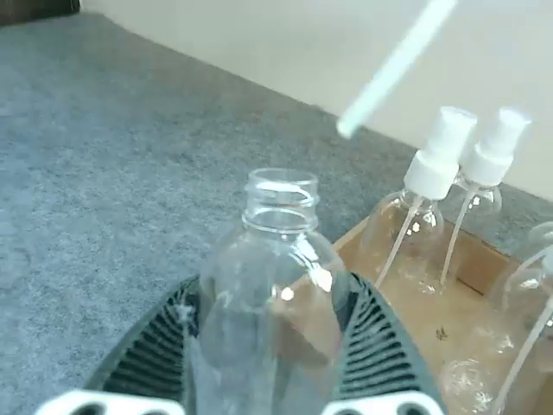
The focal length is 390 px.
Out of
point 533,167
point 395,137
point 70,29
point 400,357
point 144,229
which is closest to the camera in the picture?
point 400,357

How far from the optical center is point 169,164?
37.0 centimetres

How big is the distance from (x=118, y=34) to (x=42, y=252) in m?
0.447

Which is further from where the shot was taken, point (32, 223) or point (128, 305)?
point (32, 223)

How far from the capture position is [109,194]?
0.328 metres

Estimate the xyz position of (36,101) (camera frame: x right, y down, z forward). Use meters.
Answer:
(-0.272, -0.116, 0.424)

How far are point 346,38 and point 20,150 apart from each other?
35.5 centimetres

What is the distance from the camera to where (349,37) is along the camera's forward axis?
0.446 metres

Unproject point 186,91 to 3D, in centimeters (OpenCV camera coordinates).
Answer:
(-12.6, -14.6, 48.8)

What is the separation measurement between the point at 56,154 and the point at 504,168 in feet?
1.190

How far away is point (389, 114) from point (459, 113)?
0.934 feet

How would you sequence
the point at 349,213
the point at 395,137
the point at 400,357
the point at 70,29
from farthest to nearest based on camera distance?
the point at 70,29 > the point at 395,137 > the point at 349,213 > the point at 400,357

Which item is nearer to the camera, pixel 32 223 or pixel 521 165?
pixel 32 223

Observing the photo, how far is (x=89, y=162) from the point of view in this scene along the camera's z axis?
35.7cm

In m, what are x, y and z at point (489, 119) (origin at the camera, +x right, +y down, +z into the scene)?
(0.212, -0.092, 0.409)

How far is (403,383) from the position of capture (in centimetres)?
8.1

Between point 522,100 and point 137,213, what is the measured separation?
1.236 feet

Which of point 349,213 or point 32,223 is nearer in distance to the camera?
point 32,223

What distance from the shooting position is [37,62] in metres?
0.494

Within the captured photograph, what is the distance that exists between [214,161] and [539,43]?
32.2cm

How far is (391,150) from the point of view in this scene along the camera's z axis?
17.44 inches

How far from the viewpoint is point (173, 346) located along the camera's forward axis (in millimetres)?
93

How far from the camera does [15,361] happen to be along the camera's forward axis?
0.216 metres
